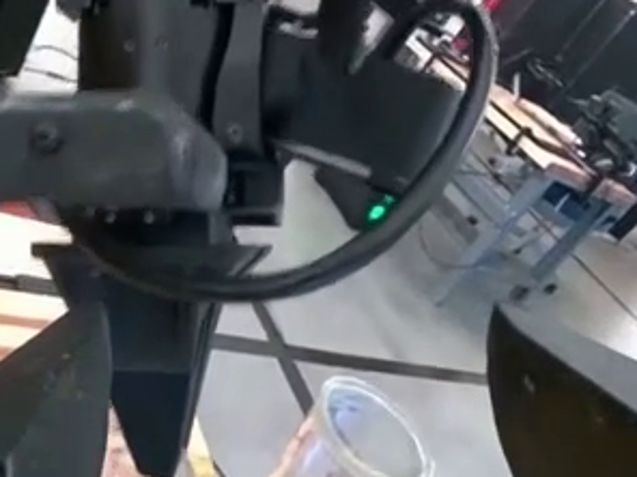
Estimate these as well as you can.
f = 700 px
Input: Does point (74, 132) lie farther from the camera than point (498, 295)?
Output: no
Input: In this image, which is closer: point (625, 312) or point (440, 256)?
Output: point (440, 256)
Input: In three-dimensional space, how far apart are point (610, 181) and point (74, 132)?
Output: approx. 3.41 m
